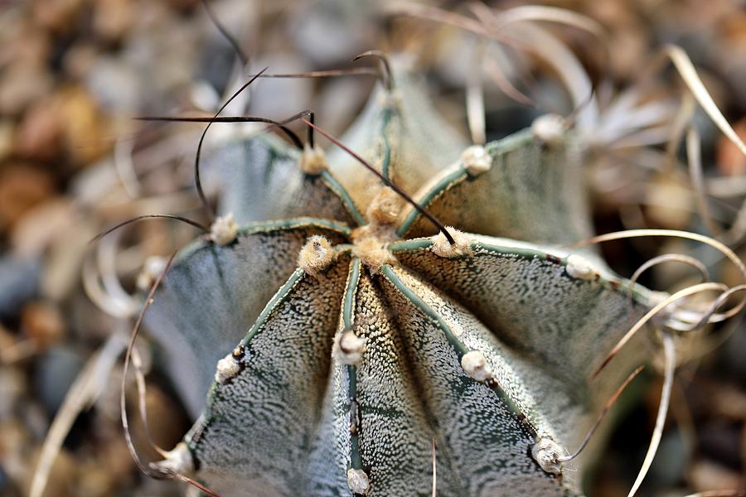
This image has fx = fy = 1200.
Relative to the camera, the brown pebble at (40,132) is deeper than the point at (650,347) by 1.7 inches.
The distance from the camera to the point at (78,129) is 7.5 inches.
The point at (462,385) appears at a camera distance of 5.2 inches.
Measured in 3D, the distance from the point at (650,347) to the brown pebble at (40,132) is 4.0 inches.
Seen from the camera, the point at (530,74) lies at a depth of 7.2 inches.
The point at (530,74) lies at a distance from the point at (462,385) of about 2.7 inches.
